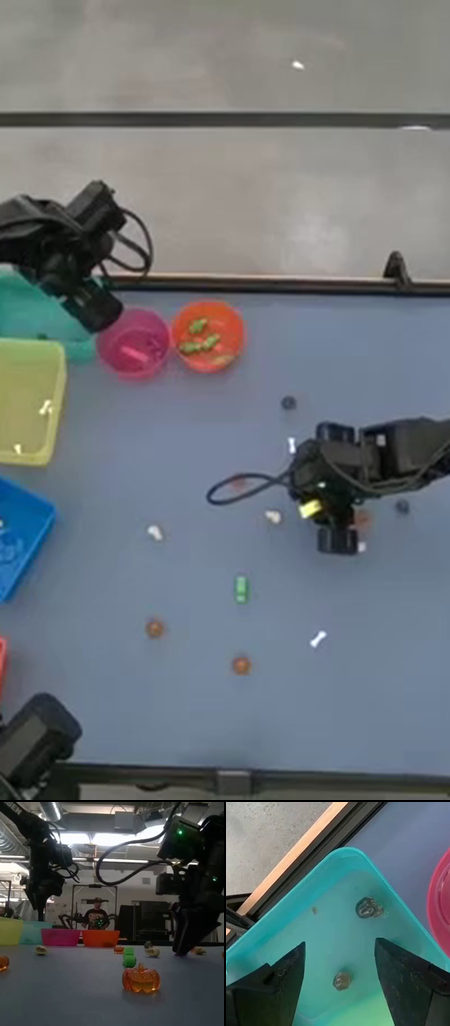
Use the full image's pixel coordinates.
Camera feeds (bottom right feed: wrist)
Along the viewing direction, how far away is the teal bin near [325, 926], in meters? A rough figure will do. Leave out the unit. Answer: 0.22
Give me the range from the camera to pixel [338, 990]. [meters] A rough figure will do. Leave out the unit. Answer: 0.23
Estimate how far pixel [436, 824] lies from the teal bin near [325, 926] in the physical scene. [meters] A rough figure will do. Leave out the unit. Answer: 0.14
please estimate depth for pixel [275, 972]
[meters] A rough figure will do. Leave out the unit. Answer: 0.07
